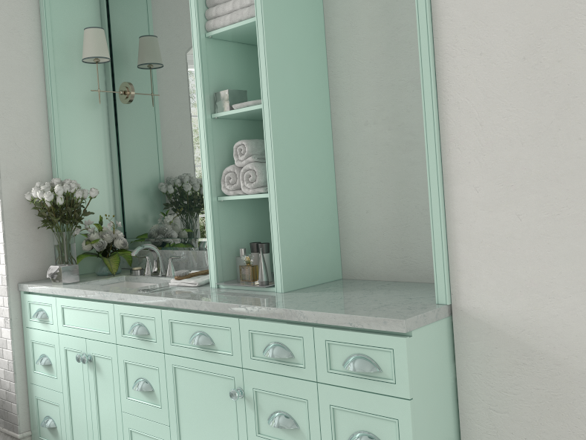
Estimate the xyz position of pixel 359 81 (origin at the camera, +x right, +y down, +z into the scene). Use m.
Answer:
(0.32, -0.66, 3.14)

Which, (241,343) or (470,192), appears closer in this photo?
(470,192)

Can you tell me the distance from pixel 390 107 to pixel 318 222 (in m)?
0.64

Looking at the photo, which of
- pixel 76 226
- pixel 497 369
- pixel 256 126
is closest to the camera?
pixel 497 369

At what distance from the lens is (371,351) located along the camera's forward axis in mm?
2341

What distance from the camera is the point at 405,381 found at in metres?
2.25

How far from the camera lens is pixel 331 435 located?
2485 mm

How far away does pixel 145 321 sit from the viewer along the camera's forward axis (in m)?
3.23

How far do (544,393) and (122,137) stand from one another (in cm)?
320

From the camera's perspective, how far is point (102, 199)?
4.49m

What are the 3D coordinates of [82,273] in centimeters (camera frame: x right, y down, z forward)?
(-141, 36, 437)

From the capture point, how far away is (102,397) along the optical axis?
3.55 metres

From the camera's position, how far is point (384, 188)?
3100 mm

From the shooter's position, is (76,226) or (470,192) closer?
(470,192)

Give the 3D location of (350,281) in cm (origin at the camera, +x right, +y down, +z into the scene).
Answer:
(28, 30, 321)

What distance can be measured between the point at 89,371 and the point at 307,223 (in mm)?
1518

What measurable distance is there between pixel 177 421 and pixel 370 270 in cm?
116

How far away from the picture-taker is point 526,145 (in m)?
2.22

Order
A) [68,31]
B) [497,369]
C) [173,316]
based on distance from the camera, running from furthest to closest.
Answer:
[68,31]
[173,316]
[497,369]

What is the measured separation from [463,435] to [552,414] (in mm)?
358

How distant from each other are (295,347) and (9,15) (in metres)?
2.95

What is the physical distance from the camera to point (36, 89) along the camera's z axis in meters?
4.20

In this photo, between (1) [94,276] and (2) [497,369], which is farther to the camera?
(1) [94,276]
